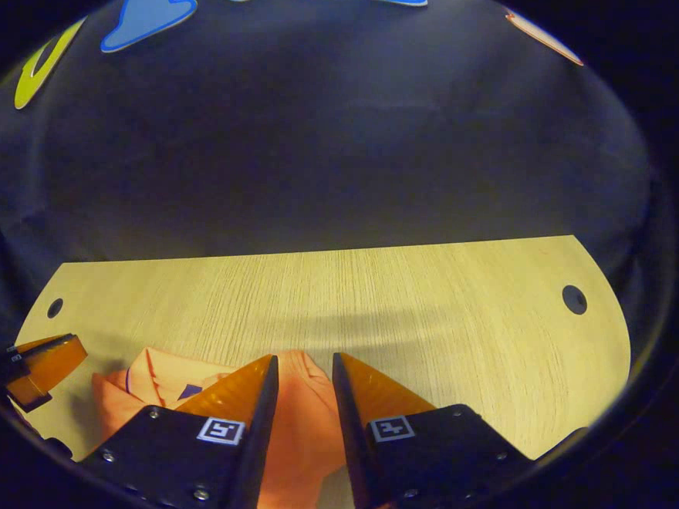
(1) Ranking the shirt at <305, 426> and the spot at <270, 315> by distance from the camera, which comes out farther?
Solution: Looks like the spot at <270, 315>.
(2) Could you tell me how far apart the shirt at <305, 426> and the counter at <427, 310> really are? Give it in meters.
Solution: I get 0.173 m.
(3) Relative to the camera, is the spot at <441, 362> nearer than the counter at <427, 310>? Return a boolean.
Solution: True
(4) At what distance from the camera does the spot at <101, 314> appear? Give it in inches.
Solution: Roughly 8.6 in from the viewpoint.
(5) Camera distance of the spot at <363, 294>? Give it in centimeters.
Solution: That's 26.7 cm.
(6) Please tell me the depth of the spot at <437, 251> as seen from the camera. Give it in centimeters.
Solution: Approximately 32.0 cm.
